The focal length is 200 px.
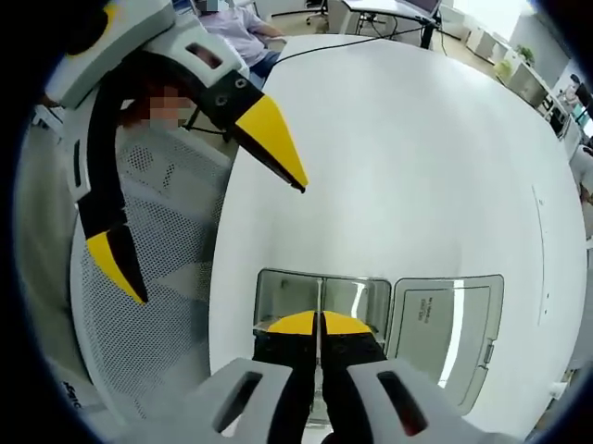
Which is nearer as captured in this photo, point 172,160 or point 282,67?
point 172,160

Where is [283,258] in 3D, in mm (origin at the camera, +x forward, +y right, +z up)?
(211, -30, -38)

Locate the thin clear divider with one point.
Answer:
(321, 294)

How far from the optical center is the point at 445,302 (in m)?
0.139

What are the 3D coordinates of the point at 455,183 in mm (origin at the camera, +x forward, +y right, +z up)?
(216, 203, 57)

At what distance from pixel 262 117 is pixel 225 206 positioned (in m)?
0.185

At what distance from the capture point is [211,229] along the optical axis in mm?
243

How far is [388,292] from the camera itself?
0.149 metres

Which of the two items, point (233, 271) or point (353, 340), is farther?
point (233, 271)

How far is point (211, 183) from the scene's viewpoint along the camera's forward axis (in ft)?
0.768

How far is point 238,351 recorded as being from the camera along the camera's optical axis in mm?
187

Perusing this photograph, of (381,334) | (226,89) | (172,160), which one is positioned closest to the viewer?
(226,89)

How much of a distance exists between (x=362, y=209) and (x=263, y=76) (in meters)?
0.965

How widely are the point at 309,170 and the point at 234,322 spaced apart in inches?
8.11

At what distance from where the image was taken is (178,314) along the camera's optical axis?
19.1cm

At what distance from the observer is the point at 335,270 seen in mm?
203

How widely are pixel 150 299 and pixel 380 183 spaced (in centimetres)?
31.7

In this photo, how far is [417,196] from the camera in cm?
21.6
